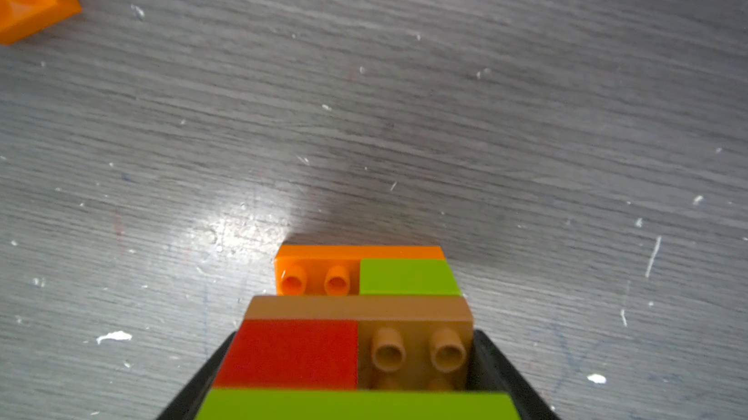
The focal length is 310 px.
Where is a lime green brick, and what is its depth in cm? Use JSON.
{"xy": [240, 414], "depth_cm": 5.6}
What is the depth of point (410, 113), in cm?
10.6
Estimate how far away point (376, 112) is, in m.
0.106
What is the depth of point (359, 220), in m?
0.116
